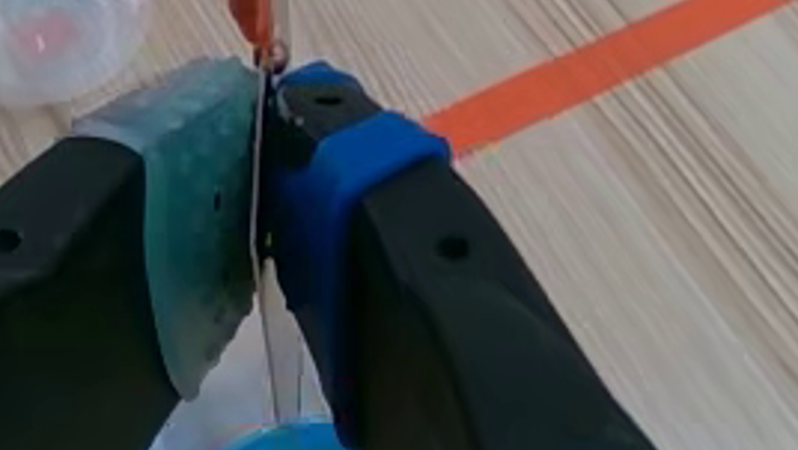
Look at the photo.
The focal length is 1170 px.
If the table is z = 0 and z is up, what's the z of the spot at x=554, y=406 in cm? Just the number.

27.7

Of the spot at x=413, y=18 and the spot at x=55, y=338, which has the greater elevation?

spot at x=55, y=338

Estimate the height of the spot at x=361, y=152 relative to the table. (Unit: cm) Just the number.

25.7

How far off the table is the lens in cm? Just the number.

34.8

